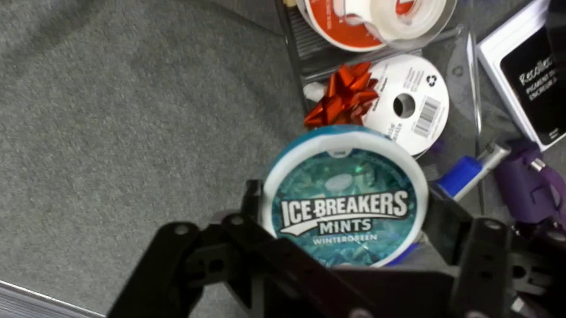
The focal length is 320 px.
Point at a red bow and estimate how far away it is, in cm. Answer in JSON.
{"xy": [345, 104], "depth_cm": 22.5}
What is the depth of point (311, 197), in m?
0.15
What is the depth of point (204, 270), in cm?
11.2
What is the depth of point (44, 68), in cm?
26.2
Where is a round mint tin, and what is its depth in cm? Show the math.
Pixel: (345, 202)
Opposite edges: (279, 156), (416, 236)
Size in pixels = √((416 - 279)² + (236 - 156)²) = 159 px
True size ≈ 7.6 cm
Depth = focal length · true size / size in pixels = 320 · 7.6 / 159 = 15.3 cm
